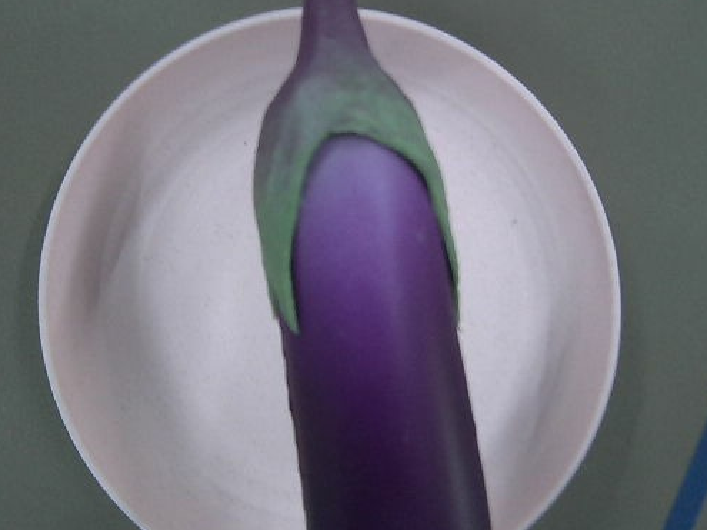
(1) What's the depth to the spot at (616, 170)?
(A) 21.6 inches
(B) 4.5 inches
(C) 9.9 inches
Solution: C
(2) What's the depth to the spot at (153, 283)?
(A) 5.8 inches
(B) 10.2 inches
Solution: B
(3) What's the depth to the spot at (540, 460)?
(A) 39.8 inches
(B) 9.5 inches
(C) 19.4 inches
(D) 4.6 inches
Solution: B
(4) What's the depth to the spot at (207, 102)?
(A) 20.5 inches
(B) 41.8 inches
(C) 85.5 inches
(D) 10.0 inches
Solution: D
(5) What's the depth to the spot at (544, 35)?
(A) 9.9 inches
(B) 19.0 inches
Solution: A
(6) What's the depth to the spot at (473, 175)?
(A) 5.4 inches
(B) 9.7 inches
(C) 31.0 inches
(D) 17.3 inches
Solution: B
